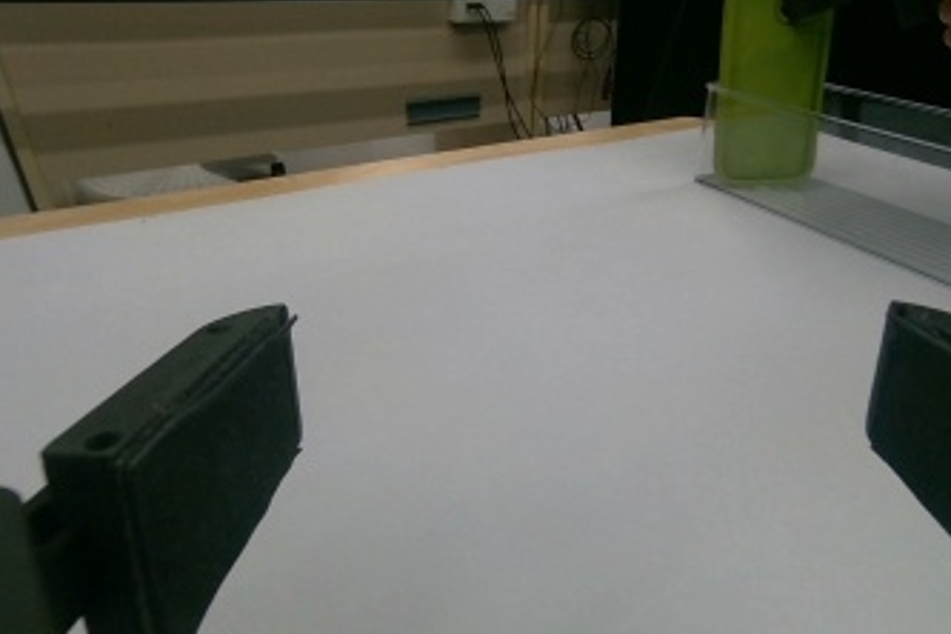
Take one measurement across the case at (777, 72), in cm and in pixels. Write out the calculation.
Actual span ≈ 7.7 cm
Endpoints: (720, 68), (823, 77)
Apparent span = √((823 - 720)² + (77 - 68)²) = 103 px
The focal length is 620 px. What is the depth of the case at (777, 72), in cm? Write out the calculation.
Depth = focal length · actual span / apparent span = 620 · 7.7 / 103 = 46.3 cm
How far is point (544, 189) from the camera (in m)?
0.46
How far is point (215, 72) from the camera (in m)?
1.28
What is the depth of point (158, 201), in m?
0.46
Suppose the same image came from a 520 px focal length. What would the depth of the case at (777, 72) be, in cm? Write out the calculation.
Depth = focal length · actual span / apparent span = 520 · 7.7 / 103 = 38.9 cm
